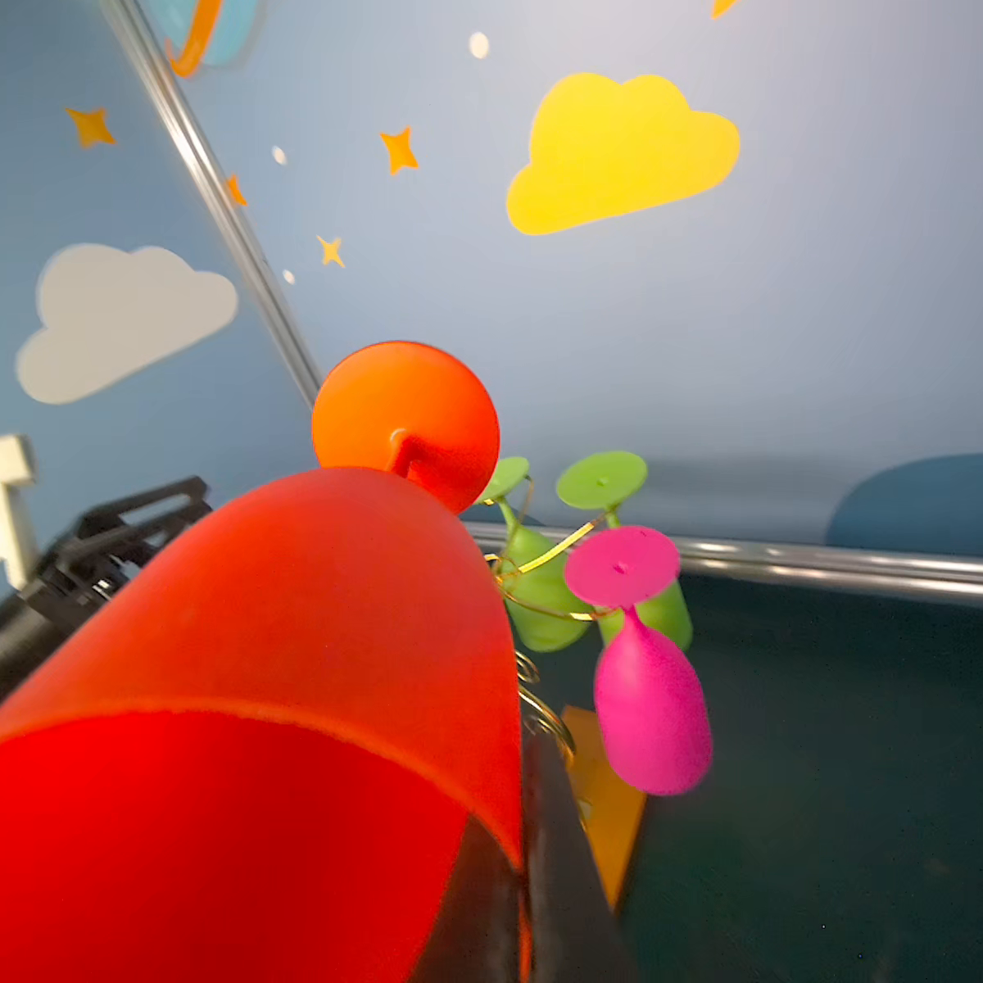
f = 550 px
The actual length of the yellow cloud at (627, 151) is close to 19.1 cm.
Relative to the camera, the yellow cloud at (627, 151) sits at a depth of 54.9 cm.
